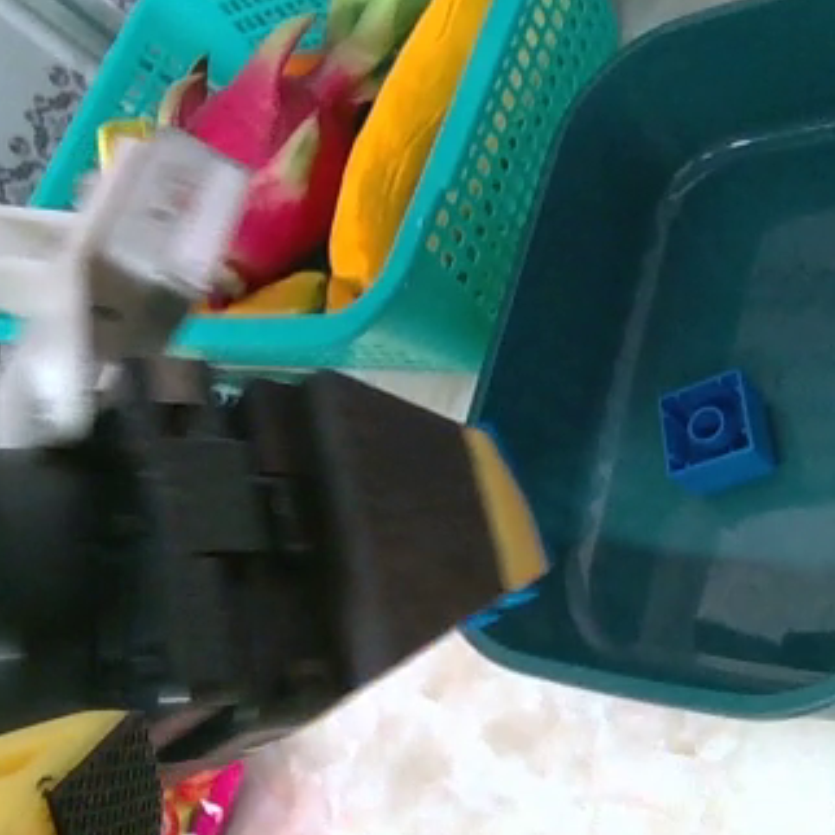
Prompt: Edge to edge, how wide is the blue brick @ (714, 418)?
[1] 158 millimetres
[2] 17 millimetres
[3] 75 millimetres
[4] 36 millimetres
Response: [4]

